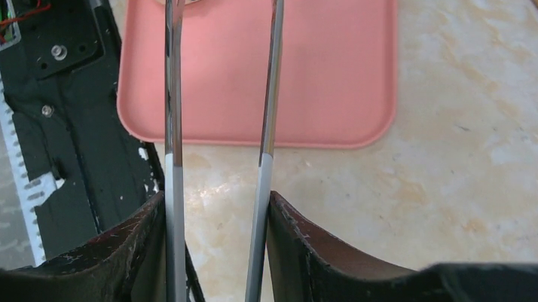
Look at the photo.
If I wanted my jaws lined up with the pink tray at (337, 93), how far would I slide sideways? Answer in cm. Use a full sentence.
The TCP must translate sideways to align with the pink tray at (337, 93), by 9.0 cm right.
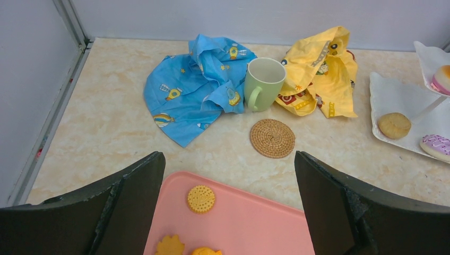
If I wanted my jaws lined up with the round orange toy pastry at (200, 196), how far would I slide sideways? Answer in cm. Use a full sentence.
The TCP must translate sideways to align with the round orange toy pastry at (200, 196), by 4.8 cm left.
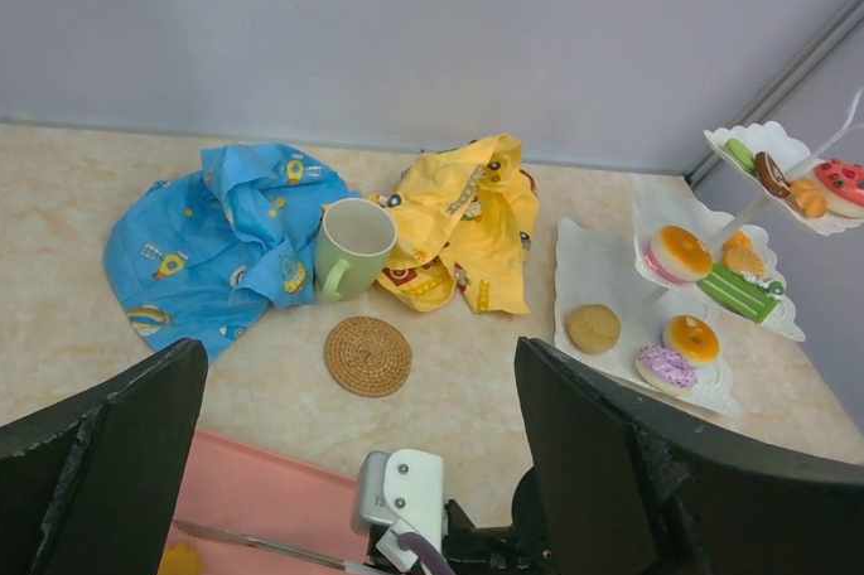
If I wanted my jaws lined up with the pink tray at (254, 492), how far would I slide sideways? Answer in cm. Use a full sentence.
The TCP must translate sideways to align with the pink tray at (254, 492), by 9.4 cm left.
